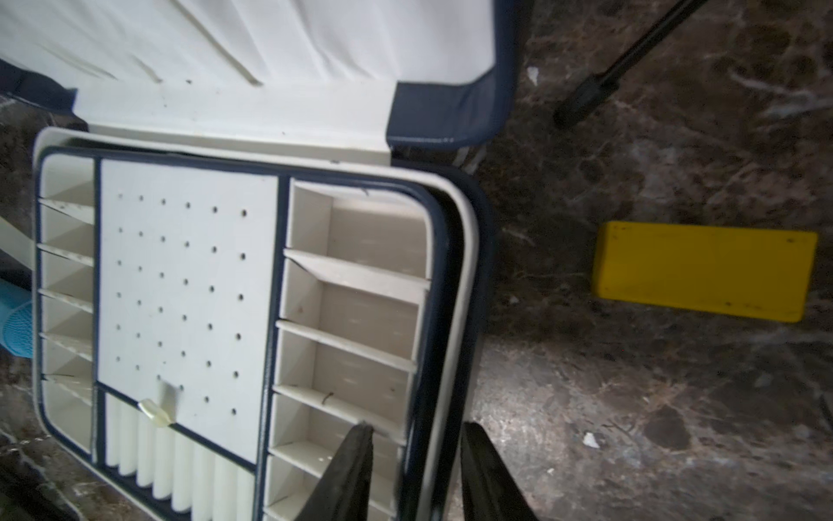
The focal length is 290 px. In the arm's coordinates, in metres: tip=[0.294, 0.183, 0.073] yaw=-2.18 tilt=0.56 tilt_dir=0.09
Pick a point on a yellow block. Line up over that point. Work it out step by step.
Yellow block: at (739, 272)
Where the gripper would land: (414, 434)
Error right in the image ~ 0.101 m
Error up in the image ~ 0.049 m
Image right, in the arm's axes = (cos(yaw), sin(yaw)) = (cos(-2.18), sin(-2.18)) = (-0.572, -0.820)
Image up, in the arm's axes = (-sin(yaw), cos(yaw)) = (0.820, -0.572)
Move = error right * image right + error up * image up = 0.101 * (-0.572, -0.820) + 0.049 * (0.820, -0.572) = (-0.018, -0.111) m
Target = tip + move = (0.294, 0.183) + (-0.018, -0.111) = (0.276, 0.072) m
Length of the move = sqrt((-0.018)**2 + (-0.111)**2) = 0.112 m
Lined up before moving (within 0.02 m)? 0.112 >= 0.02, so no
